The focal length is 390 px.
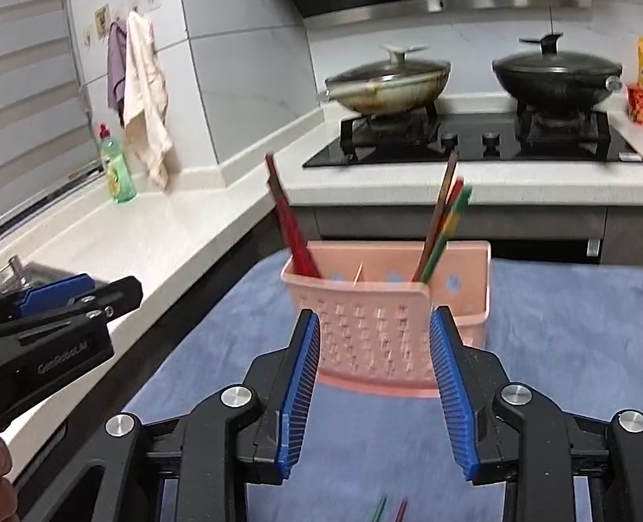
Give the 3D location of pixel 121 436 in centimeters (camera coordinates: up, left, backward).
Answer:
(-3.8, 4.3, -7.0)

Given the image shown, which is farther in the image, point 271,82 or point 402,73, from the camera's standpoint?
point 271,82

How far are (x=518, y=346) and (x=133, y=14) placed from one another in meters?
1.017

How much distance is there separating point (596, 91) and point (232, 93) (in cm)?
84.4

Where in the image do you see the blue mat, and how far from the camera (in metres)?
[596, 338], 0.374 metres

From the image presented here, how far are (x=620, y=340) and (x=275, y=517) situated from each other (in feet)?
1.354

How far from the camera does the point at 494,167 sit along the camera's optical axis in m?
0.698

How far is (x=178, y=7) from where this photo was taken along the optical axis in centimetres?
69.9

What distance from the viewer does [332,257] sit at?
1.321 ft

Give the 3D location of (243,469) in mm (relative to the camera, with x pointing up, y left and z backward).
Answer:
(-42, 17, -72)

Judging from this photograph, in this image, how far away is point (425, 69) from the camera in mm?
826

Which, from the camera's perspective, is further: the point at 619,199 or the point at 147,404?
the point at 619,199

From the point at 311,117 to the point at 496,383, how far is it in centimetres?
126.0

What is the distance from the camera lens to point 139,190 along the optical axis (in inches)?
41.13

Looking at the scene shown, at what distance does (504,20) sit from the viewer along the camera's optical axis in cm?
91.4

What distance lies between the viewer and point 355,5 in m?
1.001

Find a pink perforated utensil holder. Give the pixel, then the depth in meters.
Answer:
(386, 306), 0.334 meters

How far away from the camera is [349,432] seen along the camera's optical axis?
369 mm

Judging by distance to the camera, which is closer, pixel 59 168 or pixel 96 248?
pixel 96 248
